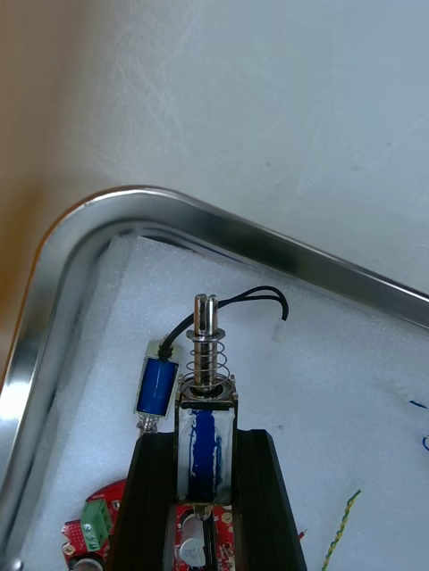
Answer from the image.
1. I'd like the distance from the camera to the surface at (x=33, y=417).
5.6 inches
2. Depth to the surface at (x=18, y=216), please.
5.6 inches
3. Work out which of the surface at (x=180, y=198) and the surface at (x=102, y=462) is closer to the camera.
the surface at (x=180, y=198)
4. So how far away from us is the surface at (x=78, y=440) in this picture?
6.7 inches
5. Let me know the depth of the surface at (x=214, y=268).
5.8 inches
6. For this image, determine the depth of the surface at (x=308, y=229).
5.8 inches
